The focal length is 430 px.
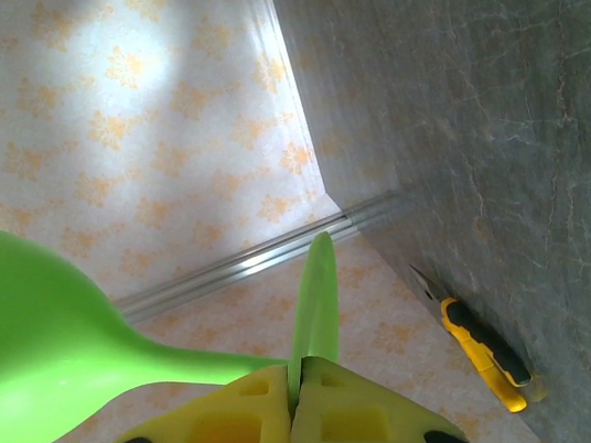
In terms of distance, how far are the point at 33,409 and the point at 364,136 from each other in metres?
0.40

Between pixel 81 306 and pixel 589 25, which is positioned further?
pixel 589 25

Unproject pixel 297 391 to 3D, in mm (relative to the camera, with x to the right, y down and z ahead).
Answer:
(0, 30, 76)

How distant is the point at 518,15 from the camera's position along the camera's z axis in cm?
19.6

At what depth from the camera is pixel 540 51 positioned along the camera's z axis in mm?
192

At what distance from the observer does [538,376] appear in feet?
1.00

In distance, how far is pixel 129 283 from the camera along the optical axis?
733mm

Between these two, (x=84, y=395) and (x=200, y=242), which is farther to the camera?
(x=200, y=242)

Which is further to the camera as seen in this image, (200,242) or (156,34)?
(200,242)

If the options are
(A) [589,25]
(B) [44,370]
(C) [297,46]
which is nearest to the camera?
(B) [44,370]

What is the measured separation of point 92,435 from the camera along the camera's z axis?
1.847ft

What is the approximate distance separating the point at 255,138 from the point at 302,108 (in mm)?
87

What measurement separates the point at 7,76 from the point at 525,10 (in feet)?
1.98

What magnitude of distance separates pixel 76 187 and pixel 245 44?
0.33 metres

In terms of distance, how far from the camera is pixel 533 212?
0.787 feet

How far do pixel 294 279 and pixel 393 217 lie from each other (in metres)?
0.29

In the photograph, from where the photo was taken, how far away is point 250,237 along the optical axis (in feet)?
2.49

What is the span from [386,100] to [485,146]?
0.13 m

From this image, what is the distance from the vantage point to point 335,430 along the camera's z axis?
71 mm

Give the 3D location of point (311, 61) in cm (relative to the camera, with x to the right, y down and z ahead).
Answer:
(2.0, -19.6, 53.0)

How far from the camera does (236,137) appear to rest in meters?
0.67

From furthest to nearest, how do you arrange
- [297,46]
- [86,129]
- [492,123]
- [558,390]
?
[86,129], [297,46], [558,390], [492,123]

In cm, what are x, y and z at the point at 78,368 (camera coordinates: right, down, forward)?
(-5.7, 3.9, 11.3)
